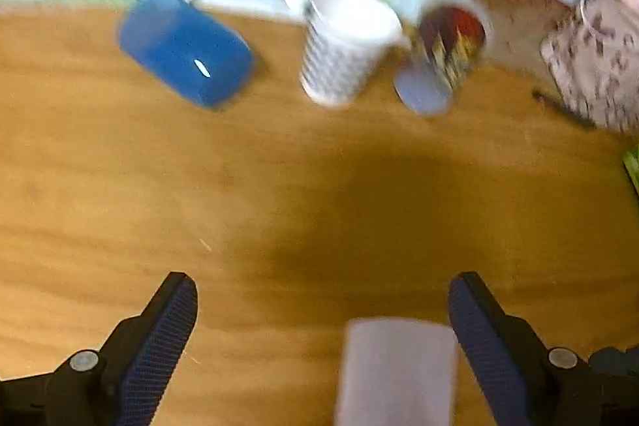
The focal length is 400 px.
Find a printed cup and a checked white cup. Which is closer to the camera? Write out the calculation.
Printed cup: at (440, 55), depth: about 33.0 cm
Checked white cup: at (343, 44), depth: about 28.1 cm
Depths: 28.1 < 33.0
Answer: checked white cup
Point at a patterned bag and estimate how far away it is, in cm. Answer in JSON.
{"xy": [617, 58], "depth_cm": 38.2}
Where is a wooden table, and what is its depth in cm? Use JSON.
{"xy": [55, 155], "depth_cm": 24.7}
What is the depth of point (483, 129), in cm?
38.4
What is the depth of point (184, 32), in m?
0.272
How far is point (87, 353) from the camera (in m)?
0.072
